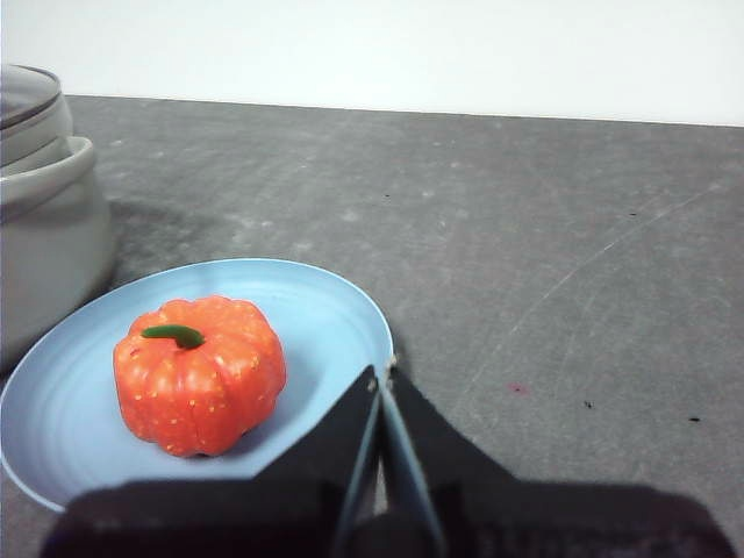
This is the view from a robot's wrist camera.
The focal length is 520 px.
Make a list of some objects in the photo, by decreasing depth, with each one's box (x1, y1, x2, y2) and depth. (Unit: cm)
1. gray pot: [0, 65, 114, 373]; 29.3 cm
2. light blue plate: [0, 259, 393, 512]; 26.6 cm
3. orange pumpkin: [114, 295, 286, 457]; 23.1 cm

